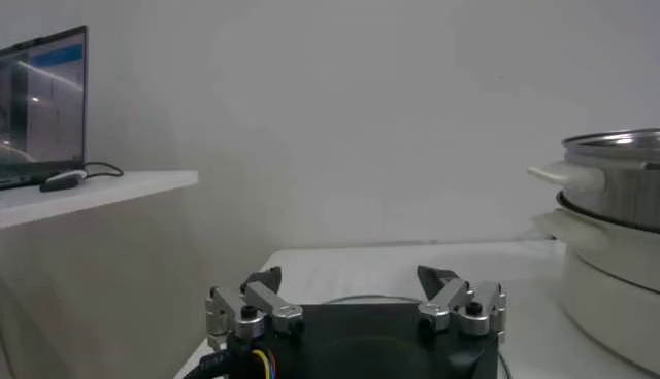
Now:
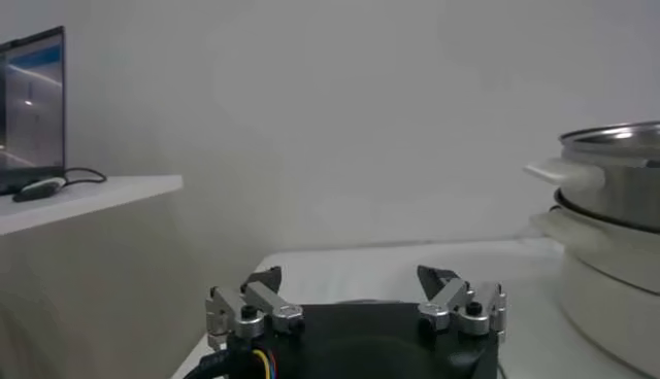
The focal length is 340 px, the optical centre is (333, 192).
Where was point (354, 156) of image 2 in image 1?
[361, 156]
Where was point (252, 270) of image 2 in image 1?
[257, 268]
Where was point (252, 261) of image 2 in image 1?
[260, 256]
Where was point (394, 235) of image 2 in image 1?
[399, 235]
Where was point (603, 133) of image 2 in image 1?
[605, 138]
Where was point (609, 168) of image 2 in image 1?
[610, 171]
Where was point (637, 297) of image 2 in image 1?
[635, 294]
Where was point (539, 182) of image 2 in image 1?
[542, 184]
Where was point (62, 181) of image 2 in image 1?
[83, 174]
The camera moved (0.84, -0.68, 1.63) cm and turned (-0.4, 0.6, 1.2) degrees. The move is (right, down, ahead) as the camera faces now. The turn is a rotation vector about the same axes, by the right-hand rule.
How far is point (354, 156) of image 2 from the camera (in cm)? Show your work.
Match in image 1: (361, 156)
Lens distortion: small
Corrected for the turn = (361, 156) rotated by (0.4, -0.6, -1.2) degrees = (357, 153)
Shift in x = 357 − 354 = 3 px, too small to triangulate
Depth ≈ 68.9 cm
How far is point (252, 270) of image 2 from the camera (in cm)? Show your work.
Match in image 1: (257, 268)
Lens distortion: small
Corrected for the turn = (257, 268) rotated by (0.4, -0.6, -1.2) degrees = (255, 267)
Shift in x = 255 − 252 = 3 px, too small to triangulate
Depth ≈ 77.5 cm
